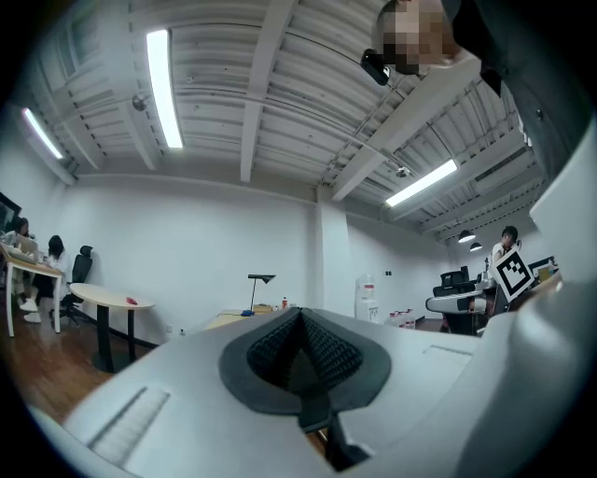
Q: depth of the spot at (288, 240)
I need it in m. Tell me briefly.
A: I'd say 2.28m.
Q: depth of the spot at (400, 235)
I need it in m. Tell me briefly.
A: I'd say 3.45m.
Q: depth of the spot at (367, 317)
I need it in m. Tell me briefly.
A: I'd say 1.99m.
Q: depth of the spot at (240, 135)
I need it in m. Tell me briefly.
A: I'd say 1.68m.
